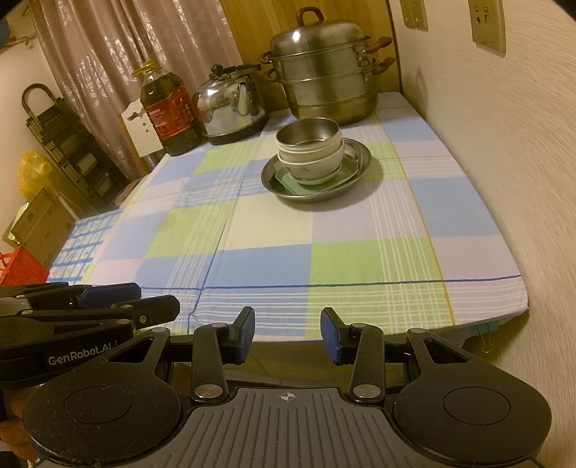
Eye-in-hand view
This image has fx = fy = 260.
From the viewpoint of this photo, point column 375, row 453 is 4 centimeters away.
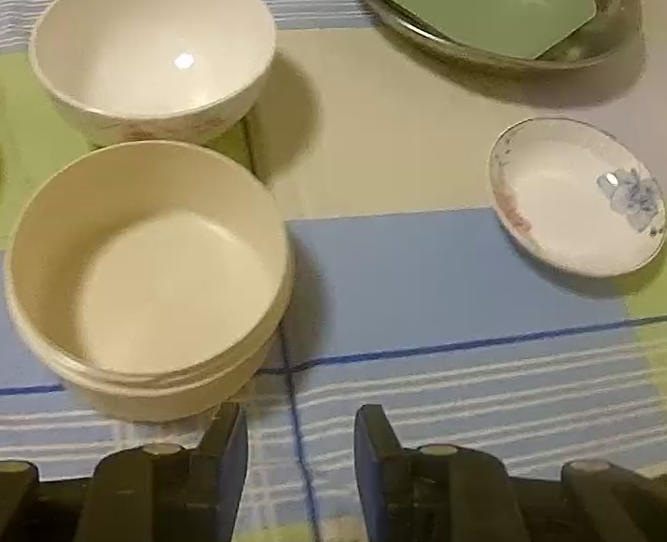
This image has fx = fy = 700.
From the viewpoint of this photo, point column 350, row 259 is 33 centimeters away.
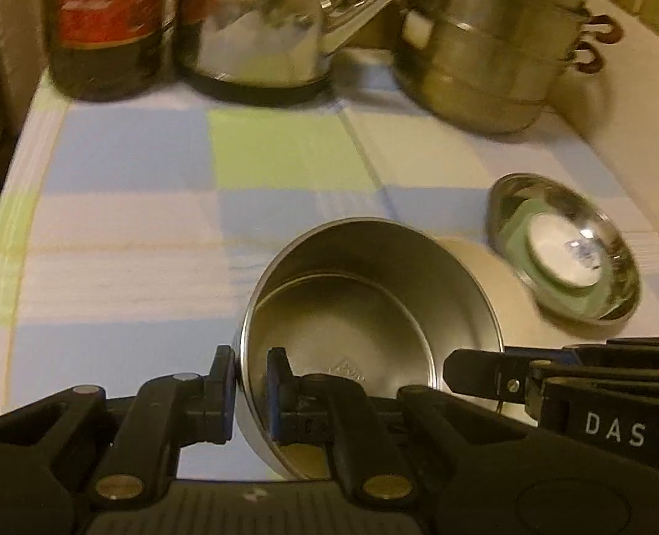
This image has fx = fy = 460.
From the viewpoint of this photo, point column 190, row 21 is 47 centimeters away.
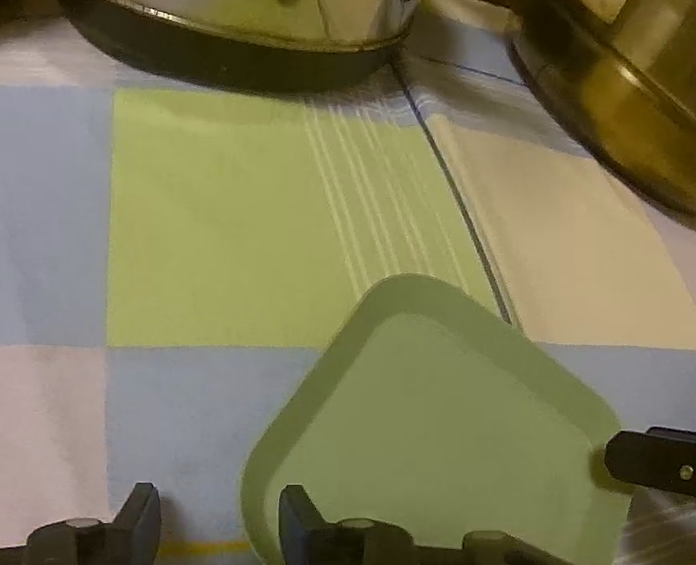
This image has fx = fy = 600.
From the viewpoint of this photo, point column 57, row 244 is 21 centimeters away.
